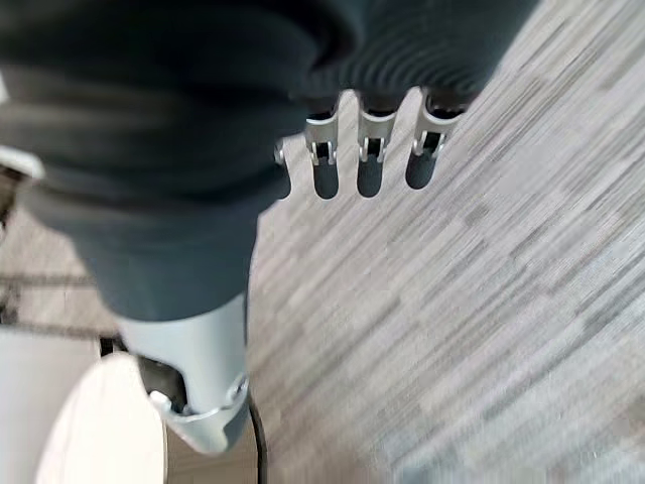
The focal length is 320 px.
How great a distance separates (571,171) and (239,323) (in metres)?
0.771

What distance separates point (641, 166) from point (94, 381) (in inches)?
52.28

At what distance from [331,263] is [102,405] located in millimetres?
699

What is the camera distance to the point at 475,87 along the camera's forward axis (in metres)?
0.081

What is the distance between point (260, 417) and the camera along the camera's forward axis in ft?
2.802

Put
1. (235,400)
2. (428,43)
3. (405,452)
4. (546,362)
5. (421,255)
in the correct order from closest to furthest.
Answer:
(428,43)
(235,400)
(546,362)
(405,452)
(421,255)

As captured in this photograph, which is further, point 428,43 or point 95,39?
point 428,43

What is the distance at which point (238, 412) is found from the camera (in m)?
0.091

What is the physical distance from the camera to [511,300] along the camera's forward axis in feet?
1.983

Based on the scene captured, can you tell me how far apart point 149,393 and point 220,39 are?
7.9cm

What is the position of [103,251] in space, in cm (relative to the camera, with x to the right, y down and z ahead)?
(-3.2, -0.1, 5.0)

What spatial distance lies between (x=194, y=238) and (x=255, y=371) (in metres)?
0.935

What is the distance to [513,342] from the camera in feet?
1.915

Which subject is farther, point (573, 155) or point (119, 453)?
point (119, 453)

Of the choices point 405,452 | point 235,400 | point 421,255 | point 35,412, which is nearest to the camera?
point 235,400

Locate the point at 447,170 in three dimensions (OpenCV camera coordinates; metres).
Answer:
(0.337, -0.211, 0.764)

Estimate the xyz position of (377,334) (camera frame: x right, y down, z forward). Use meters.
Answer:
(0.163, 0.175, 0.741)

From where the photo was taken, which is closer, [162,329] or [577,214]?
[162,329]

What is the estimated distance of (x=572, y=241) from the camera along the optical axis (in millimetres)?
576

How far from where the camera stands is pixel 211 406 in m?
0.083

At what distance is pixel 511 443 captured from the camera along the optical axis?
54.0cm

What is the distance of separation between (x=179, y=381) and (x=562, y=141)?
2.698 ft

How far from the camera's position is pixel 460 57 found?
68 millimetres
